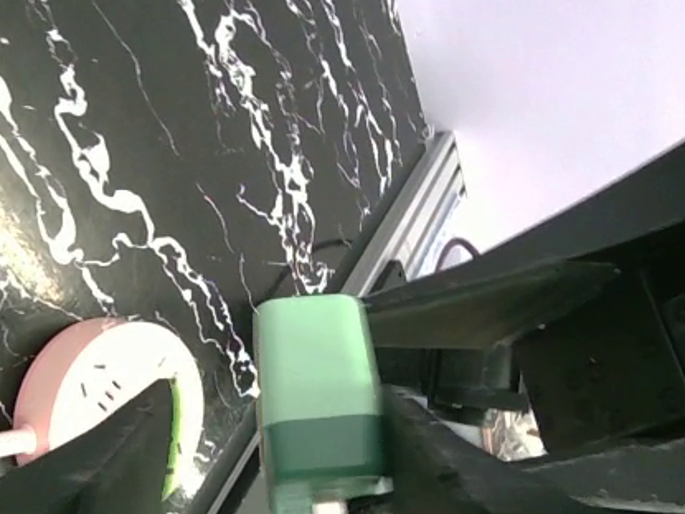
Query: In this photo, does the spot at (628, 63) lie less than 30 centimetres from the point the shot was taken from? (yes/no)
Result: No.
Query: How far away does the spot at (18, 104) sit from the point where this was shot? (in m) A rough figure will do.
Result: 0.29 metres, roughly.
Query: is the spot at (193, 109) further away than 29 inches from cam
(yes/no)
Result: No.
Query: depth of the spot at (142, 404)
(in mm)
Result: It's roughly 118 millimetres from the lens.
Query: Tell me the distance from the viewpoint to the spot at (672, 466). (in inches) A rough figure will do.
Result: Roughly 6 inches.
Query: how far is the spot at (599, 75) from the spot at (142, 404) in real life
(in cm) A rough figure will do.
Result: 65 centimetres or so.
